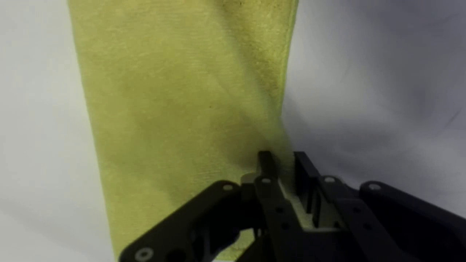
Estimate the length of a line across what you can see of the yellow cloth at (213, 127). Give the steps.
Actual span ~ 12.3 cm
Edges: (92, 127), (282, 127)
Apparent span = 282 - 92 = 190 px
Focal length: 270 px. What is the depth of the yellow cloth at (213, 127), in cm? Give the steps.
Distance = focal length * actual span / apparent span = 270 * 12.3 / 190 = 17.5 cm
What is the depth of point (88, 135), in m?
0.18
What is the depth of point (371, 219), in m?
0.09
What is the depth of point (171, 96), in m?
0.17
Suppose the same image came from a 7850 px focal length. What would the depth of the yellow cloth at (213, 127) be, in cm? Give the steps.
Distance = focal length * actual span / apparent span = 7850 * 12.3 / 190 = 508.2 cm
